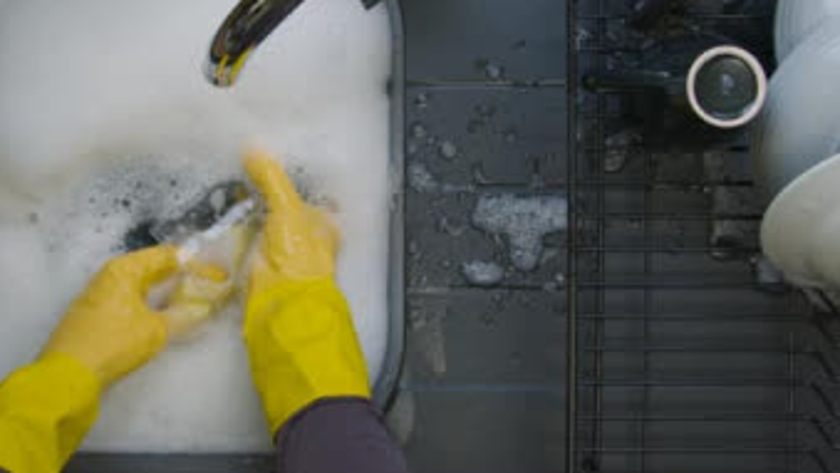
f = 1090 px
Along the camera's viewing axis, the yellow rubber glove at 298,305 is 82.6 centimeters out.
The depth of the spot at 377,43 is 84.9 centimeters.
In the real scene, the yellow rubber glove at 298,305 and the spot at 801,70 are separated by 38.8 centimeters, point to point.
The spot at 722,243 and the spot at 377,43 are 30.5 centimeters apart.
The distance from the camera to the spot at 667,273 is 83.2 centimeters.
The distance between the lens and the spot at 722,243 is 83.4 centimeters.
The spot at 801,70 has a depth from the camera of 73.4 centimeters.
